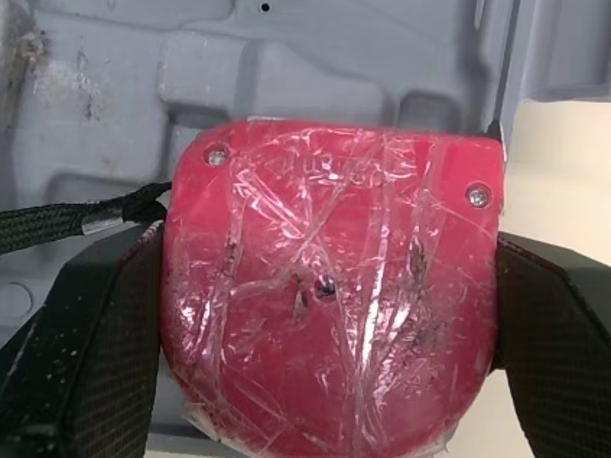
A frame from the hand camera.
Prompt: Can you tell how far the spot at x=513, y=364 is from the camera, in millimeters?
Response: 91 mm

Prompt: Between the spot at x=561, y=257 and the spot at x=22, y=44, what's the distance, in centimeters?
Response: 10.6 cm

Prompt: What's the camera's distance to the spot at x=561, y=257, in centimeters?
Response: 8.5 cm

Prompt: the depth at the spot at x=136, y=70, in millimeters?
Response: 117 mm

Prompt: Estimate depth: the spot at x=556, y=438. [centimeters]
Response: 7.8 cm

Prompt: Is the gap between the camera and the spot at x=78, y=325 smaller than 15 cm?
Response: yes

